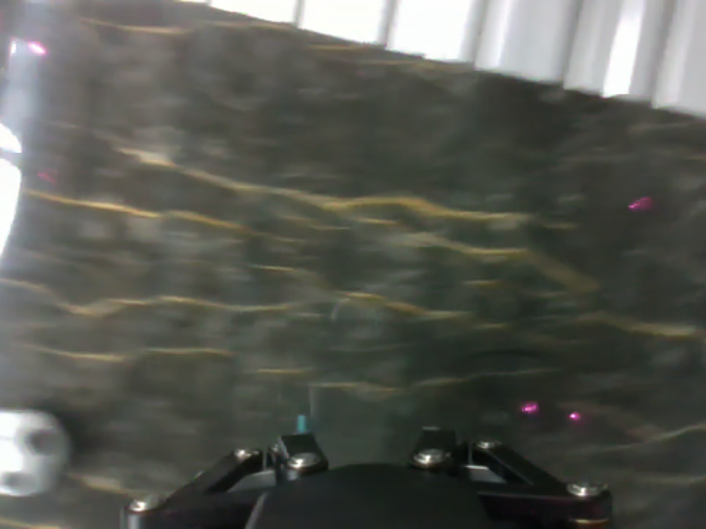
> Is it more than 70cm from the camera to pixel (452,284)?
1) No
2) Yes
1)
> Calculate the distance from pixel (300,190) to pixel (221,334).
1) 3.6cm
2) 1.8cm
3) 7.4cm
3)
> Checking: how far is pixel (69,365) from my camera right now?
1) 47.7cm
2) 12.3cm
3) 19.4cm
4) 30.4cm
4)
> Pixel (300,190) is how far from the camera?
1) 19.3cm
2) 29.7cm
2)
